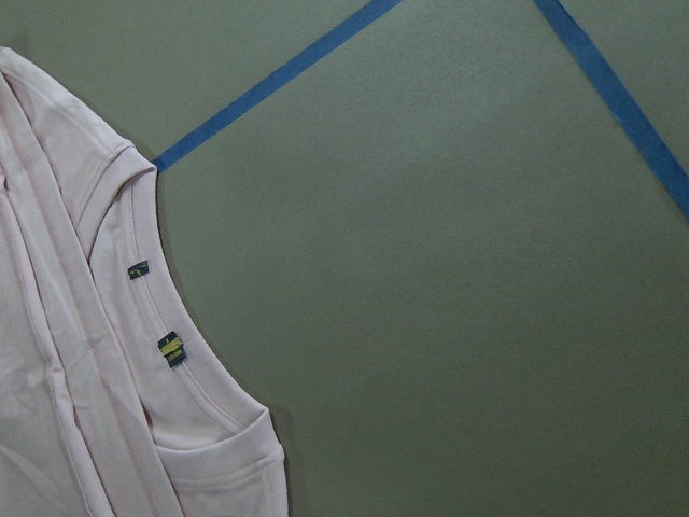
camera range to the collar @ [160, 346] = 0.274 meters
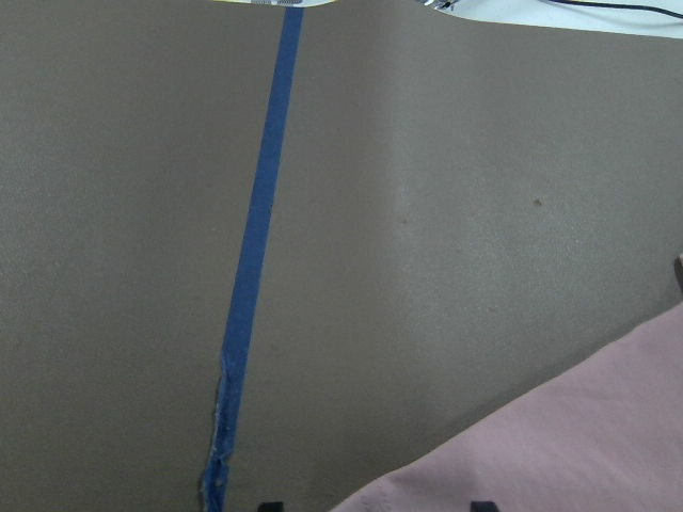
camera range to the pink hem @ [577, 448] = 0.176 meters
